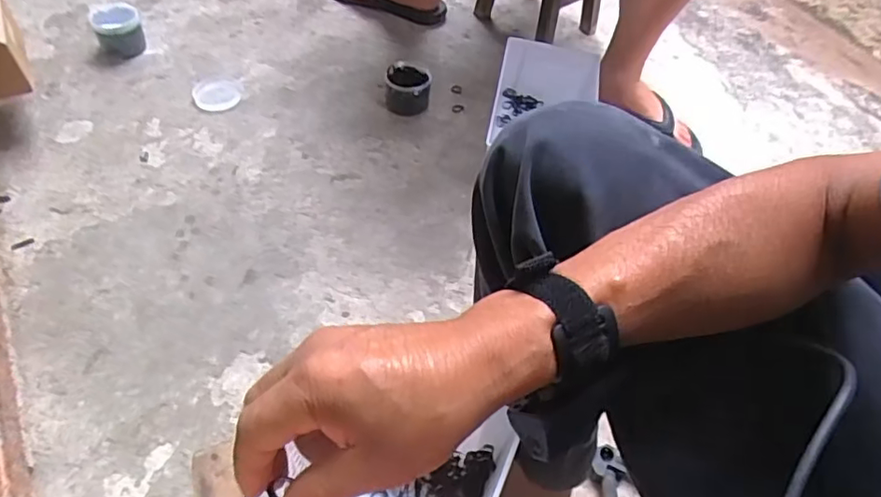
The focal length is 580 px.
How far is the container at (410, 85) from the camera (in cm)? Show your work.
Opposite edges: (407, 62), (407, 116)
Physical size ≈ 10.1 cm
Size in pixels = 116 − 62 = 54 px
Depth = focal length × physical size / size in pixels = 580 × 10.1 / 54 = 108.5 cm
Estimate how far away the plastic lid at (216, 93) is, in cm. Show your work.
Opposite edges: (192, 97), (241, 93)
Physical size ≈ 9.2 cm
Size in pixels = √((241 − 192)² + (97 − 93)²) = 49 px
Depth = focal length × physical size / size in pixels = 580 × 9.2 / 49 = 108.9 cm
